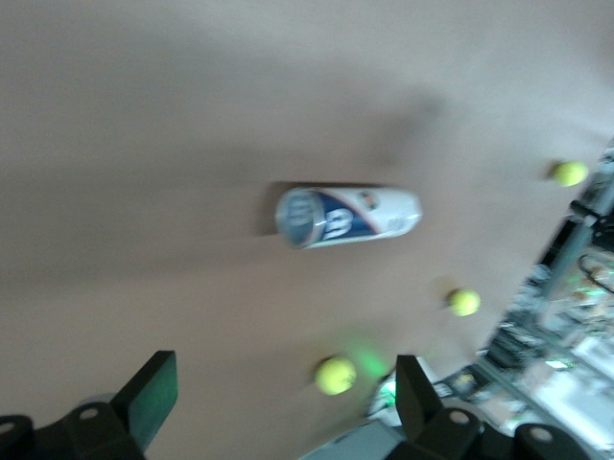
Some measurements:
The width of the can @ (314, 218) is 0.068 metres.
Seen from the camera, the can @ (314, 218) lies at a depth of 0.427 metres.
